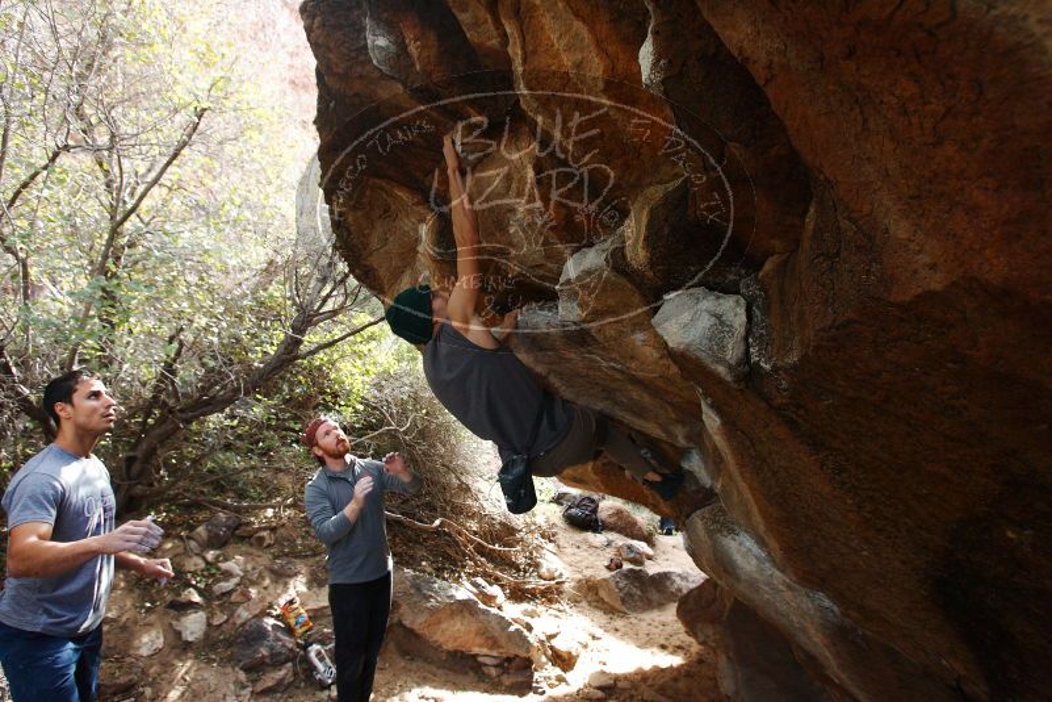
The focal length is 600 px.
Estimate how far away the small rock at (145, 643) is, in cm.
448.8
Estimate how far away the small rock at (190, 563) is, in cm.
511.7
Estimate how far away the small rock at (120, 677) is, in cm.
419.1
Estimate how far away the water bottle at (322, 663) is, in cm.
453.9
